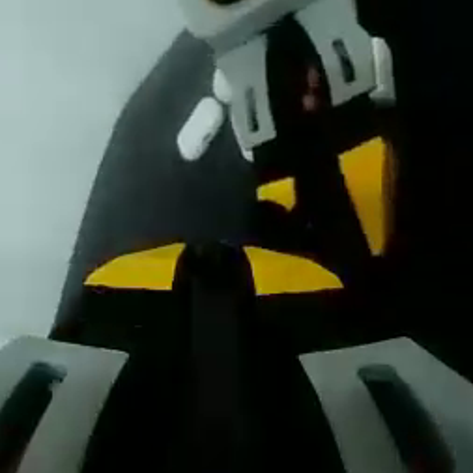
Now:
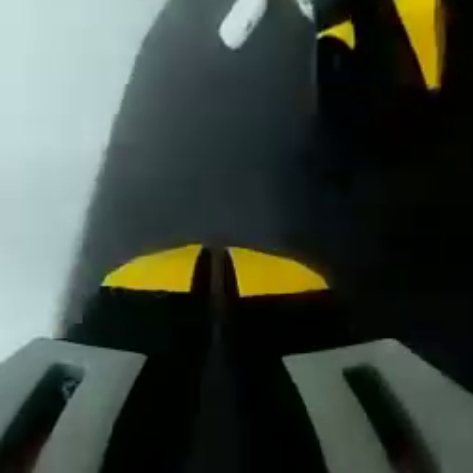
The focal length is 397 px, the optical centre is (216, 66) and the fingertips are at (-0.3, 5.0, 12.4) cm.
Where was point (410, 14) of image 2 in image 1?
[355, 179]
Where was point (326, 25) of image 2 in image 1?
[265, 181]
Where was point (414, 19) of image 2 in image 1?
[359, 185]
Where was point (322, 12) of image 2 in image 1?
[262, 165]
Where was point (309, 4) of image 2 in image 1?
[250, 151]
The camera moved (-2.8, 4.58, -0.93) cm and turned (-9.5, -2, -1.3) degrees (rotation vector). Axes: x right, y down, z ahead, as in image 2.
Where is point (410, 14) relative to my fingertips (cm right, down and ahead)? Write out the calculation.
In image 1: (355, 179)
Lens distortion: too large to triangulate
Depth by eye ~ 17.6 cm
Right of the camera ~ 9.4 cm
Down from the camera ~ -2.5 cm
From the fingertips = (right, down, depth) - fingertips = (9.4, -2.5, 17.6) - (-0.3, 5.0, 12.4) = (9.7, -7.5, 5.2) cm
If I closed now, would that point be between the fingertips? no
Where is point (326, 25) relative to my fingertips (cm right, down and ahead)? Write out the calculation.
In image 1: (265, 181)
Lens distortion: small
Without the rotation = (265, 181) rotated by (9.5, 2, 1.3) degrees = (275, 114)
Parallax in y = 114 - 25 = 89 px
Pixels from centre = 114 - 66 = 48 px
Depth = (focal length * move down - pixels from centre * move ahead) / parallax = (397 * 4.58 - 48 * (-0.93)) / 89 = (1818.26 - (-44.64)) / 89 = 1862.9 / 89 = 20.9 cm
Right of the camera = (x - centre x) * depth / focal length = (326 - 216) * 20.9 / 397 = 5.8 cm
Down from the camera = (y - centre y) * depth / focal length = (25 - 66) * 20.9 / 397 = -2.2 cm
From the fingertips = (right, down, depth) - fingertips = (5.8, -2.2, 20.9) - (-0.3, 5.0, 12.4) = (6.1, -7.2, 8.5) cm
If I closed now, would that point be between the fingertips? no
